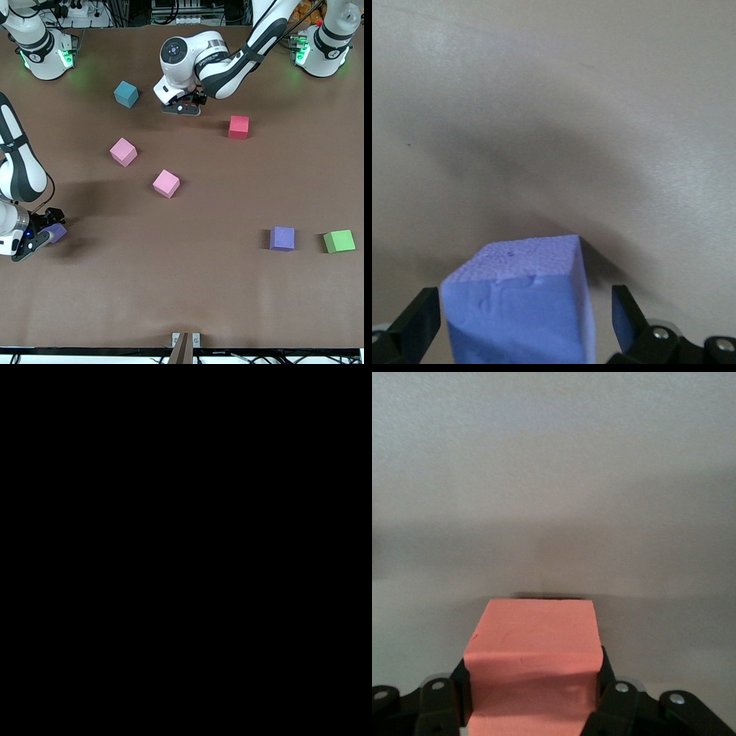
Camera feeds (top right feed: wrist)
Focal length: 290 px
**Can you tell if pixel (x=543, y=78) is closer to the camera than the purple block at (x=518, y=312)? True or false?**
False.

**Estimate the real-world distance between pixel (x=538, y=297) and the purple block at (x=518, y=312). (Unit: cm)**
They're about 1.0 centimeters apart.

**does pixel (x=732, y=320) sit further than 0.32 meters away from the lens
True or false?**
False.

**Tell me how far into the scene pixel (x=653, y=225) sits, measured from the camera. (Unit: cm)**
The depth is 16.3 centimeters.

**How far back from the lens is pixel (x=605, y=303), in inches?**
Close to 6.7 inches.

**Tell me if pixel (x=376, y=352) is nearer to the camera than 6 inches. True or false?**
True.

